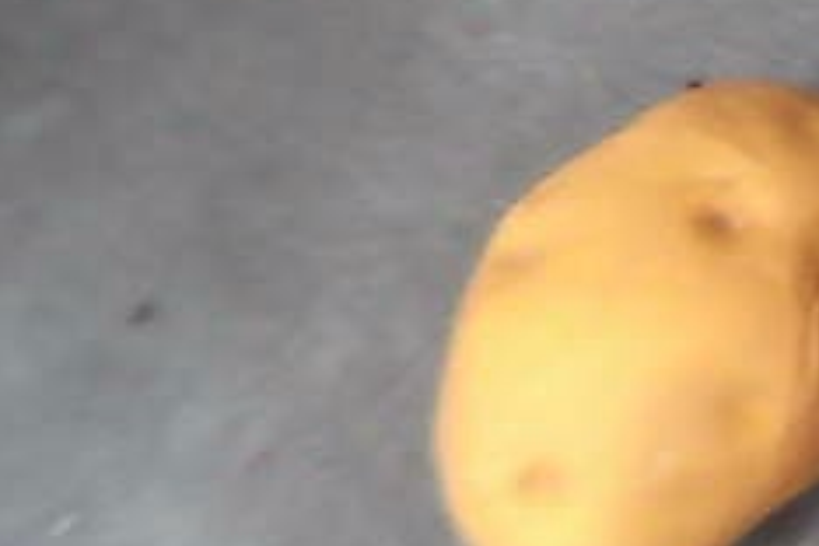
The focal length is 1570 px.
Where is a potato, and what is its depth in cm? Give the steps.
Pixel: (684, 320)
Opposite edges: (554, 176), (801, 490)
Apparent size = √((801 - 554)² + (490 - 176)²) = 400 px
Actual size ≈ 6.1 cm
Distance from the camera = focal length · actual size / apparent size = 1570 · 6.1 / 400 = 23.9 cm
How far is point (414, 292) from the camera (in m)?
0.312
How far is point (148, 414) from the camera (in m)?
0.322
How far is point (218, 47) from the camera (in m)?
0.352
